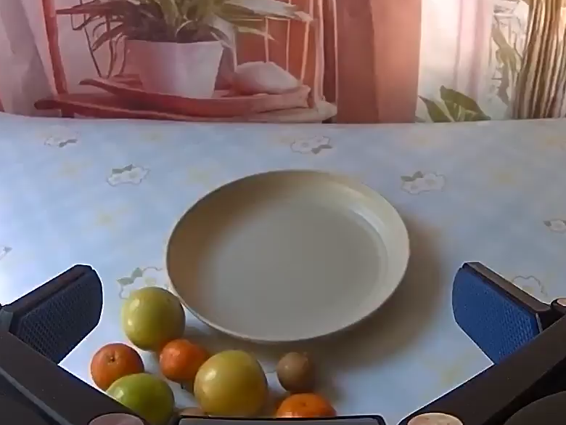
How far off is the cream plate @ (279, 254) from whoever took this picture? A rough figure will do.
roughly 46cm

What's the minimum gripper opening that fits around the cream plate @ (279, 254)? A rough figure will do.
roughly 20cm

